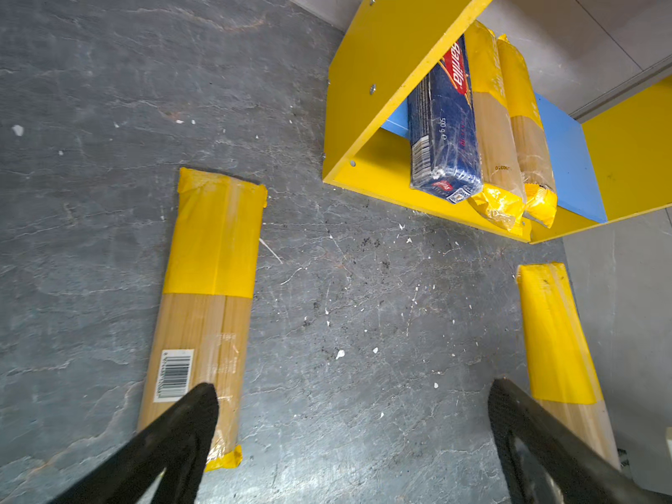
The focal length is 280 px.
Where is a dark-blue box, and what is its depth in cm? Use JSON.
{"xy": [446, 166], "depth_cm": 25.7}
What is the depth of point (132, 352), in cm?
25.6
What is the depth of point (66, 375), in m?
0.23
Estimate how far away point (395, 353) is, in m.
0.39
